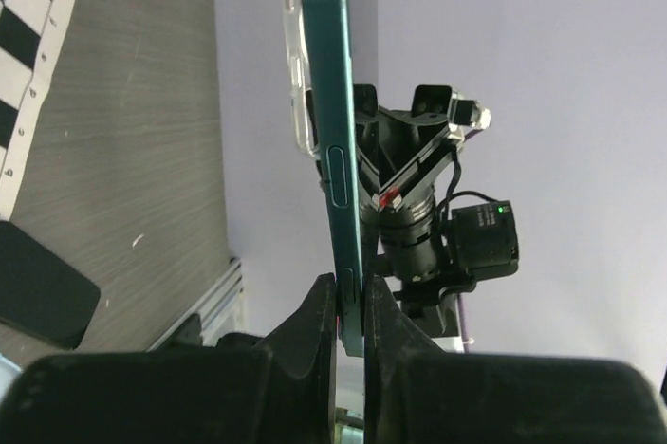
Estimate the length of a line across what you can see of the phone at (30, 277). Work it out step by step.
Physical span ≈ 7.1 cm
Edge pixels: (10, 325), (44, 247)
Span in pixels = √((44 − 10)² + (325 − 247)²) = 85 px
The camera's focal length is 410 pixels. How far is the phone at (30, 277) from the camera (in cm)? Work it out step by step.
Depth = focal length × physical span / span in pixels = 410 × 7.1 / 85 = 34.2 cm
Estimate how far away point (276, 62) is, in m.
0.748
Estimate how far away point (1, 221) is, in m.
0.332
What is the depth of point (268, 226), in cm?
85.5
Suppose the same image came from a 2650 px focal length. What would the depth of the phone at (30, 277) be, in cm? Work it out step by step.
Depth = focal length × physical span / span in pixels = 2650 × 7.1 / 85 = 221.4 cm
